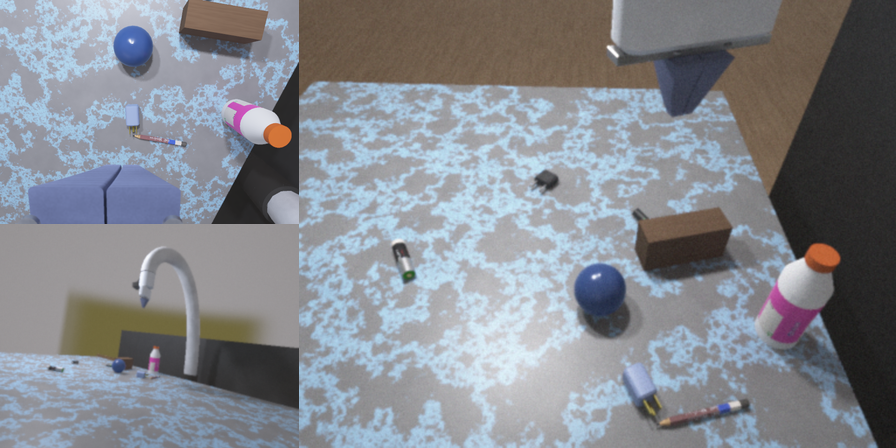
How far does the point at (182,195) lie from the point of view of this shot?
A. 12.3 in
B. 18.5 in
Answer: B
In this picture, how far from the camera is the plug seen at (132,116)?
A. 9.2 in
B. 16.0 in
Answer: B
please estimate depth for the pencil seen at (161,140)
A. 17.1 in
B. 9.1 in
Answer: A
Quick one: the point at (202,96) or the block seen at (223,21), which is farther out from the camera?
A. the point at (202,96)
B. the block seen at (223,21)
Answer: A
What's the depth to the bottle seen at (255,123)?
A. 27.0 in
B. 12.4 in
Answer: B
